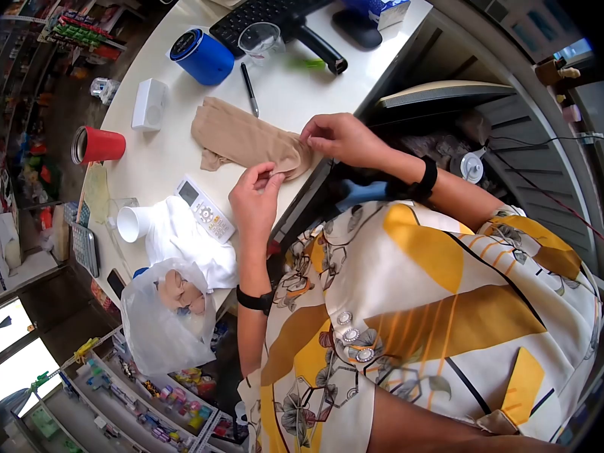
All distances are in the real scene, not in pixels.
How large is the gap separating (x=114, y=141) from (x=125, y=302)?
388mm

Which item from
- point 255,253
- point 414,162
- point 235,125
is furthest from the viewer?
point 235,125

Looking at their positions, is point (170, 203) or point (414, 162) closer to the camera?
point (414, 162)

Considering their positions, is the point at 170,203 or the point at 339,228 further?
the point at 170,203

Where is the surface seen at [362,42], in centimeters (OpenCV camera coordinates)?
(12.5, -35.2, 33.3)

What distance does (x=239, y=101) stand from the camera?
391mm

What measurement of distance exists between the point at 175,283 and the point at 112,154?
0.368m

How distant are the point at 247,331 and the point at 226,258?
0.144 metres

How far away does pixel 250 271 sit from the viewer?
34.8cm

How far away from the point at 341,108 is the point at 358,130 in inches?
4.34

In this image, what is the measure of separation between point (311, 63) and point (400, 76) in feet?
2.105

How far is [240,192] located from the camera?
335 millimetres

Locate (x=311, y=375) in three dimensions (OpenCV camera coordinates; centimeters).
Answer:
(1.2, 13.9, 18.6)

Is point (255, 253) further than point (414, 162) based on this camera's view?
Yes

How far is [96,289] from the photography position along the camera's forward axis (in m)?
1.561

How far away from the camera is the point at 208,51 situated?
0.311 metres

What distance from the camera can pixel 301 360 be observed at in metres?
0.208

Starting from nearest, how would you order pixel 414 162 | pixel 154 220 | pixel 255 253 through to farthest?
pixel 414 162 → pixel 255 253 → pixel 154 220

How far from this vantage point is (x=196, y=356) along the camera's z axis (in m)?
0.430

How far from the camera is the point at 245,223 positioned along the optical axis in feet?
1.117

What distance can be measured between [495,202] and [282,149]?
13.95 inches

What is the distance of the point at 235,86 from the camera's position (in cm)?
38.7

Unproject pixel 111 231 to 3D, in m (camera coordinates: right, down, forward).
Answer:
(-0.534, 0.010, 0.498)
